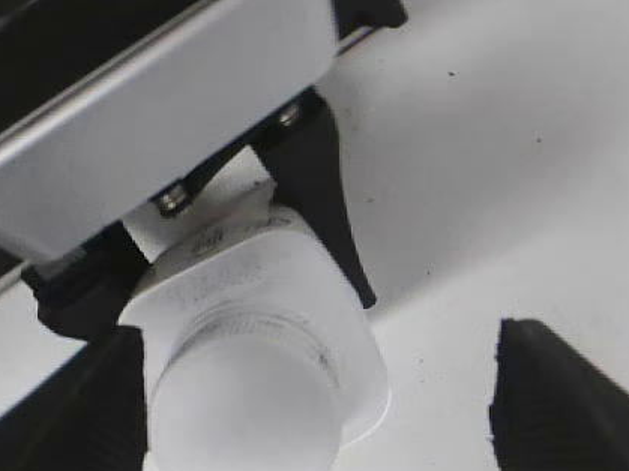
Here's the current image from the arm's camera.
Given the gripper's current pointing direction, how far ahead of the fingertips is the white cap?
approximately 1.7cm
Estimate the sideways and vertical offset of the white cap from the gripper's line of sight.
left 1.5cm; down 2.2cm
